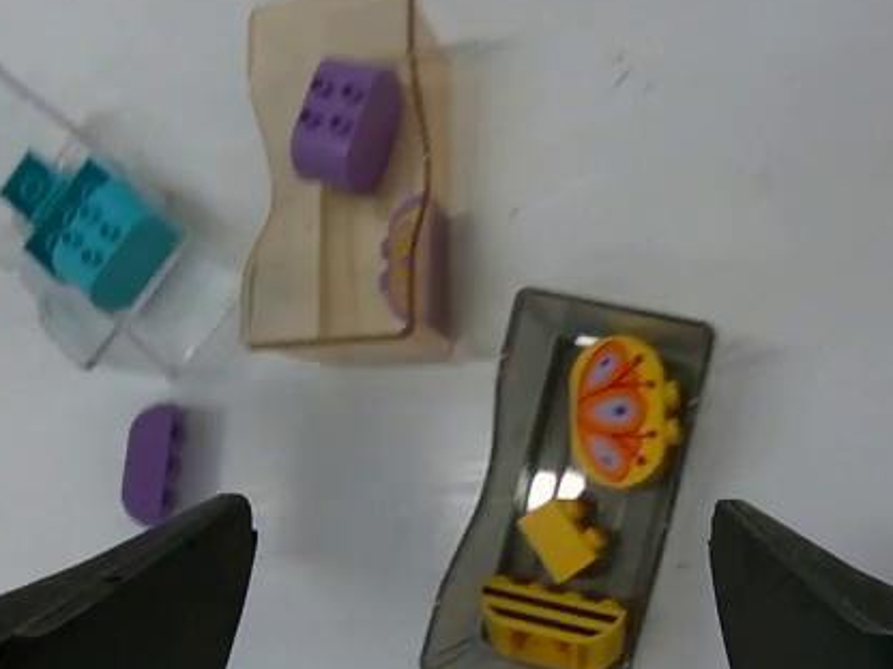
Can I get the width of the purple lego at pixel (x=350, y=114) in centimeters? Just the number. 4.8
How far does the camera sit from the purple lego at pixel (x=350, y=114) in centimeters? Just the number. 38.9
